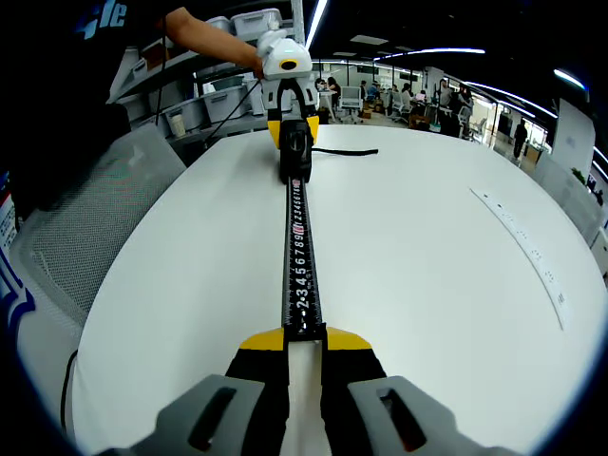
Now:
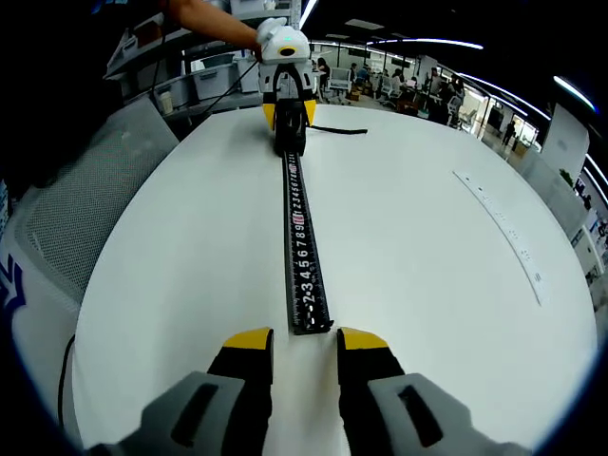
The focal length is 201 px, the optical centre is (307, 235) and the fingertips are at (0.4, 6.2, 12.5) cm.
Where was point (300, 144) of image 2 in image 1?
[306, 169]
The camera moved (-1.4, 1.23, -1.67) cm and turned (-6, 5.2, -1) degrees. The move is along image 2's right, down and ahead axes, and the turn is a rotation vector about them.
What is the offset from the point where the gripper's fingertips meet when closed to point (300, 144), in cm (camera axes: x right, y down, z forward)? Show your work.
Match in image 1: (306, 169)
Lens distortion: small
With the camera's turn undone = (306, 169) rotated by (6, -5.2, 1) degrees = (289, 144)
Parallax in x = 289 - 300 = -11 px
Pixels from centre = 289 - 307 = -18 px
Depth = (focal length · move right - pixels from centre · move ahead) / parallax = (201 · (-1.4) - (-18) · (-1.67)) / (-11) = (-281.4 - 30.06) / (-11) = -311.46 / (-11) = 28.3 cm
Right of the camera ≈ -1.0 cm
Down from the camera ≈ -13.6 cm
From the fingertips = (right, down, depth) - fingertips = (-1.0, -13.6, 28.3) - (0.4, 6.2, 12.5) = (-1.4, -19.8, 15.8) cm
Between the fingers? no
